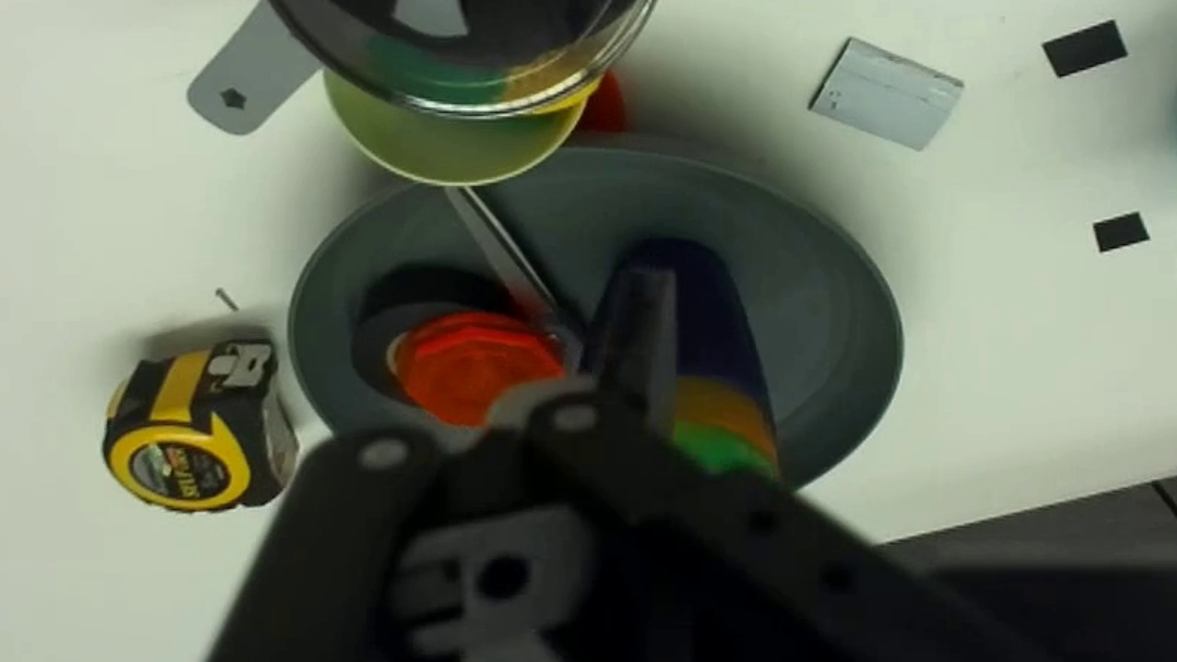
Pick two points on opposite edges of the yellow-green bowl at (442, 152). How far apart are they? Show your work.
True size ~ 6.9 cm
Edge pixels: (343, 127), (568, 136)
Size in the image = sqrt((568 - 343)**2 + (136 - 127)**2) = 225 px
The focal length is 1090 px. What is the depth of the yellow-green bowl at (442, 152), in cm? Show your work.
Distance = focal length * true size / size in the image = 1090 * 6.9 / 225 = 33.4 cm
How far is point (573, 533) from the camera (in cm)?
10.8
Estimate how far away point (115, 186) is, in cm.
44.7
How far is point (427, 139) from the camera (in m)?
0.343
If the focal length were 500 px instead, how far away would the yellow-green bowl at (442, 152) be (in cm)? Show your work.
Distance = focal length * true size / size in the image = 500 * 6.9 / 225 = 15.3 cm
